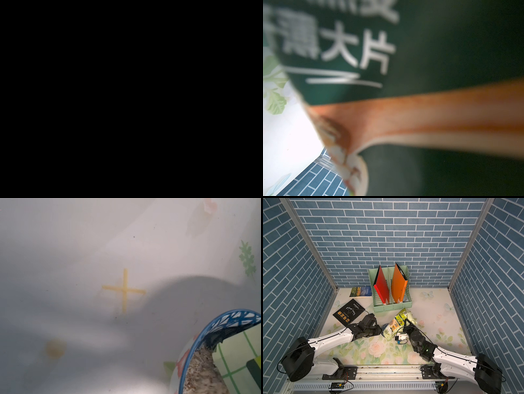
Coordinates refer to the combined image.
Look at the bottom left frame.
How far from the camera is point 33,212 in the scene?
144mm

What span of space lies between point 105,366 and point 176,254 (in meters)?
0.107

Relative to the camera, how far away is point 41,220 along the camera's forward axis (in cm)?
14.5

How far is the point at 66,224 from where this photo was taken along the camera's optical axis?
5.80 inches

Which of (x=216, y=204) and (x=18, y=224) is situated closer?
(x=18, y=224)

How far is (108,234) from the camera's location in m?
0.153

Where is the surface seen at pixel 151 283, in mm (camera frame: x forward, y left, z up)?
(156, -19, 9)

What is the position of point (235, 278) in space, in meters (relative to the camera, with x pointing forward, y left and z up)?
(0.175, -0.111, 0.018)

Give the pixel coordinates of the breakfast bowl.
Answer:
[228,319]

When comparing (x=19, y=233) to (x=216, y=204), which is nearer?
(x=19, y=233)

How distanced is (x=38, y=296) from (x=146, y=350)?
0.084 metres

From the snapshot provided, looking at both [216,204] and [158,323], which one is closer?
[158,323]

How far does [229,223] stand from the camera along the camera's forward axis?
0.179 meters

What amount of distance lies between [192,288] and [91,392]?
0.117 m

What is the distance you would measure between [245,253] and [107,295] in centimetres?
15.1

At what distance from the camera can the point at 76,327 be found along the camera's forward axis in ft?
0.461

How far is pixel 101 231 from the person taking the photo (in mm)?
152

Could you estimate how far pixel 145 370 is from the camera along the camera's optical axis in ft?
0.480
